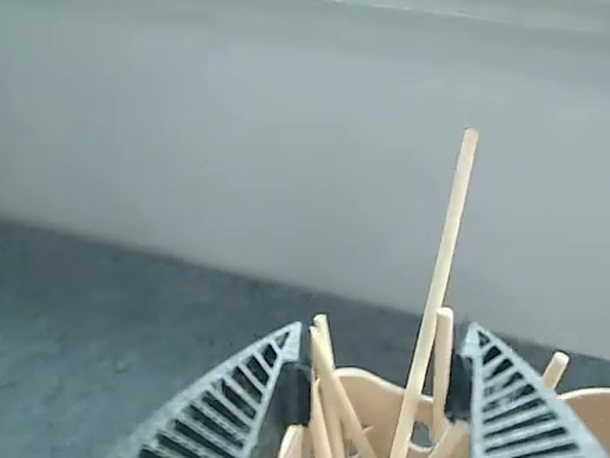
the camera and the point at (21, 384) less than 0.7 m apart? yes
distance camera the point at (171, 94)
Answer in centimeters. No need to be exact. approximately 44 cm
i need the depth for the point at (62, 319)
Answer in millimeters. approximately 492 mm
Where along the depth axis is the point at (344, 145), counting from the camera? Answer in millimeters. approximately 414 mm
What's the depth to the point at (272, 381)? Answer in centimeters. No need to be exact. approximately 11 cm
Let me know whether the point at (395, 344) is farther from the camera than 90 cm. no
